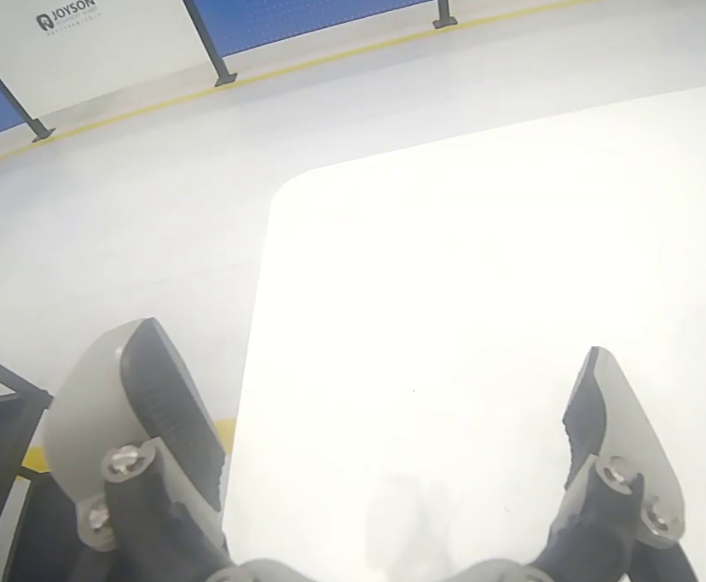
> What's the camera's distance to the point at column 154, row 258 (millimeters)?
Maybe 1755 mm.
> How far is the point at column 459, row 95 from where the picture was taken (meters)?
That's 1.982 m.
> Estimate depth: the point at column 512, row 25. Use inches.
Roughly 92.9 in from the viewpoint.
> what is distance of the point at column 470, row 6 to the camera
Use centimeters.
About 259.0 cm.
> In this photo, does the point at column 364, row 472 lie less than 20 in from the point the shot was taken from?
Yes
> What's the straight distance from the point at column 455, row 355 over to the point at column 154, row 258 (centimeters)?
Straight line: 173.1 cm.
